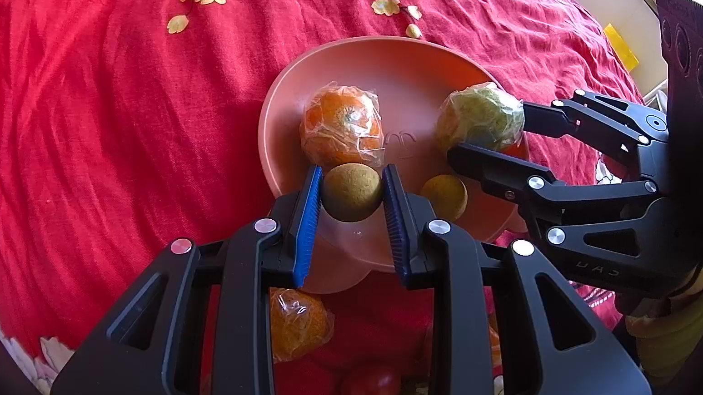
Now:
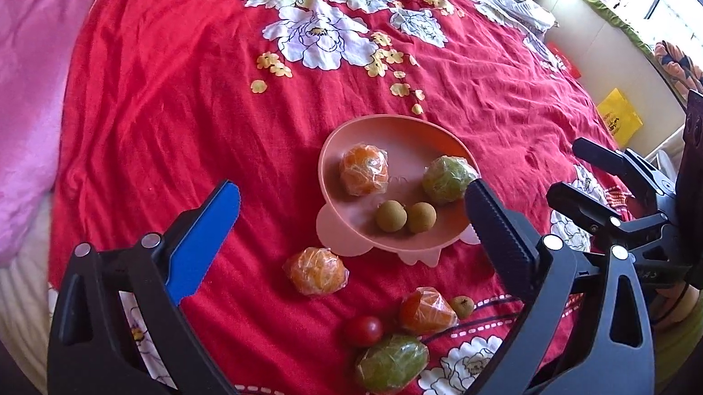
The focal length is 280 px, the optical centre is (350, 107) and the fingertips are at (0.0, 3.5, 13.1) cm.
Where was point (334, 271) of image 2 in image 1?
[307, 325]
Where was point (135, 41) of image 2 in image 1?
[26, 2]
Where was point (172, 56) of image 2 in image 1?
[79, 11]
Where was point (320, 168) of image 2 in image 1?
[262, 133]
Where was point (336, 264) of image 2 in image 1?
[309, 312]
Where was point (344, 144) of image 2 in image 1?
[305, 88]
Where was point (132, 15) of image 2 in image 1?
out of view
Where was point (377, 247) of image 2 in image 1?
[378, 270]
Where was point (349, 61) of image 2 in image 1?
out of view
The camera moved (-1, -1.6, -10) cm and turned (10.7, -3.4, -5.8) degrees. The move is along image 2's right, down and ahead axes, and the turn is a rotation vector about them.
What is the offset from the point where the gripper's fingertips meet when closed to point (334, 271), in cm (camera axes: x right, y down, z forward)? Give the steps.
In image 1: (307, 325)
Lens distortion: too large to triangulate
Depth by eye: about 16.6 cm
Right of the camera: about -1.1 cm
Down from the camera: about 11.1 cm
Offset = (right, down, depth) - fingertips = (-1.1, 11.1, 16.6) - (0.0, 3.5, 13.1) = (-1.1, 7.6, 3.5) cm
If I closed now, would that point be between the fingertips? no
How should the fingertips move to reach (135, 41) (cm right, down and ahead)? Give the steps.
In image 1: (26, 2)
Lens distortion: too large to triangulate
Depth by eye: about 21.2 cm
Right of the camera: about -21.4 cm
Down from the camera: about -6.6 cm
Offset = (right, down, depth) - fingertips = (-21.4, -6.6, 21.2) - (0.0, 3.5, 13.1) = (-21.4, -10.1, 8.1) cm
If I closed now, would that point be between the fingertips? no
